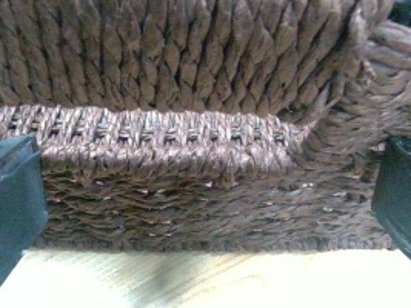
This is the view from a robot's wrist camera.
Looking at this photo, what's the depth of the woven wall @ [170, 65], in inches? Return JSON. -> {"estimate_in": 2.3}
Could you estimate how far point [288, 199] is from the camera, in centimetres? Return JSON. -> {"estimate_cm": 10.8}
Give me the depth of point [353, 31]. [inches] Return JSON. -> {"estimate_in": 2.4}
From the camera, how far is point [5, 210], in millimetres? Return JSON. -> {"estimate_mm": 71}
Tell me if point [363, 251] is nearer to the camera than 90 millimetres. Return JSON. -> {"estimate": false}
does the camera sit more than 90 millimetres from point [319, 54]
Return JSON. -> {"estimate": false}
